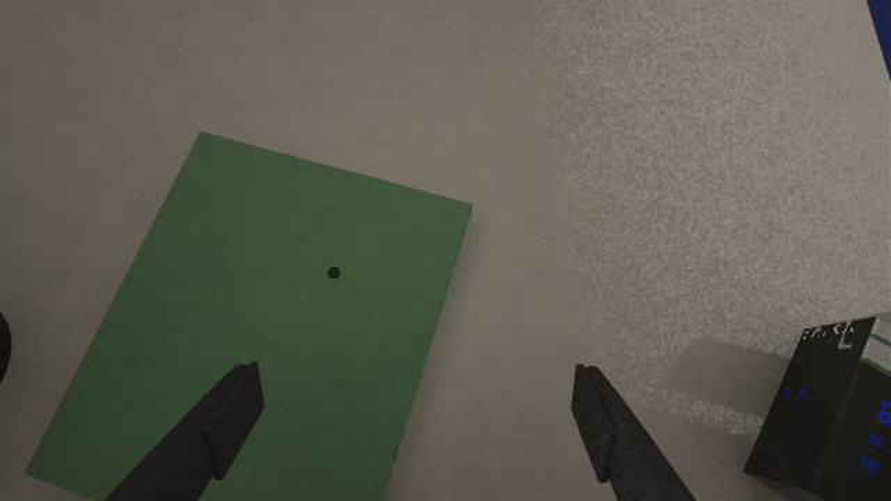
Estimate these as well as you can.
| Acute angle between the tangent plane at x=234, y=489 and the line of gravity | 90 degrees |
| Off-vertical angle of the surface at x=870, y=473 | 90 degrees |
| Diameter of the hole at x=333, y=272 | 0.005 m |
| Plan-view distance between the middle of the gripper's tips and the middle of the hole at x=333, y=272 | 0.057 m |
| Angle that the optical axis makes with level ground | 73 degrees |
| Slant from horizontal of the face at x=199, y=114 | 0 degrees |
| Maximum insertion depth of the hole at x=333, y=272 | 0.006 m |
